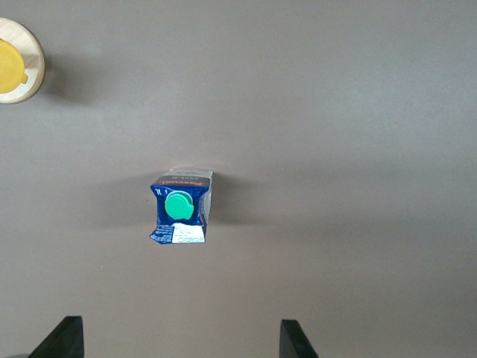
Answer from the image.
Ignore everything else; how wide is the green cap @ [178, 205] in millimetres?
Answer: 34 millimeters
